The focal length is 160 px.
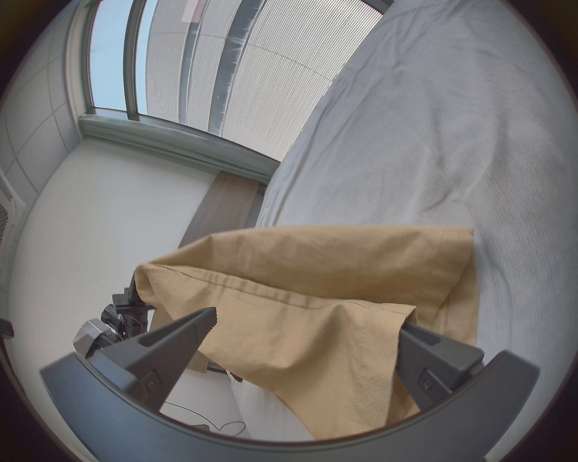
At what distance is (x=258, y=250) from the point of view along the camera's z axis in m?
0.163

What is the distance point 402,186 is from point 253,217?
1155 millimetres

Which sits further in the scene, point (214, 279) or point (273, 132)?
point (273, 132)

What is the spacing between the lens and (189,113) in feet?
3.200

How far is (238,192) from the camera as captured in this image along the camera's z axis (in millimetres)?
1274

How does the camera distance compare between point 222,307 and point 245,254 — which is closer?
point 222,307

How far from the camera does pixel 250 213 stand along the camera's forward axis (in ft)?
4.010

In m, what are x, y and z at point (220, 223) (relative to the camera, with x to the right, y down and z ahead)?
(-0.505, -0.057, 1.097)

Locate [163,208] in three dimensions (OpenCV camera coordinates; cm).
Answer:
(-99.1, -17.5, 102.1)

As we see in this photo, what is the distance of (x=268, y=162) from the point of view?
4.020 feet

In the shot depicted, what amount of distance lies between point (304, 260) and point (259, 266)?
0.175ft

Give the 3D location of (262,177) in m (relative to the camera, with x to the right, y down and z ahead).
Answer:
(-0.228, -0.470, 1.323)

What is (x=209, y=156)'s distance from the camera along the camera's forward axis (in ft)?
3.777

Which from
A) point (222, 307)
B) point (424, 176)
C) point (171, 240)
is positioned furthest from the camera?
point (171, 240)

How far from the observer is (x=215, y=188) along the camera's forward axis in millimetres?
1213

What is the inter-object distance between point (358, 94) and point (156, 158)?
1768mm

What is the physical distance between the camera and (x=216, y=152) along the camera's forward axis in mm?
1117

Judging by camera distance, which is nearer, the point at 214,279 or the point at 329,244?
the point at 329,244

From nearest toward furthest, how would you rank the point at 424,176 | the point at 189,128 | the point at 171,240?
the point at 424,176 → the point at 171,240 → the point at 189,128

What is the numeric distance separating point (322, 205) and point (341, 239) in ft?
0.599

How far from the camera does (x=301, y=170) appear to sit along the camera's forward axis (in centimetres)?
51.8

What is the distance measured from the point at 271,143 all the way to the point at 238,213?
0.622 meters

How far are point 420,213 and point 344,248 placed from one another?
0.077m
